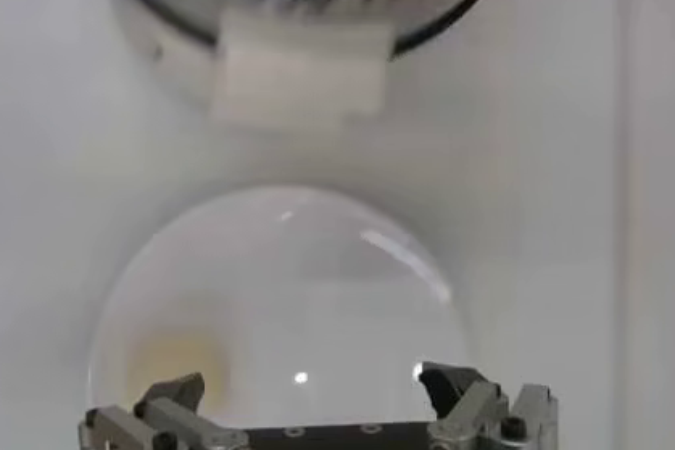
Next, the distance between the plate at pixel (282, 273) and the white side handle at pixel (298, 81). Answer in a sentence.
The plate and the white side handle are 21.4 centimetres apart.
What's the overall length of the white side handle? Answer in a sentence.
The estimated length of the white side handle is 9.2 centimetres.
For a two-finger grasp, how wide is the white side handle? Answer in a sentence.
The real-world width of the white side handle is close to 5.5 centimetres.
Which is more close to camera, the plate or the white side handle? Answer in a sentence.
Comparing how far the plate and the white side handle are from the camera, the nearer is the white side handle.
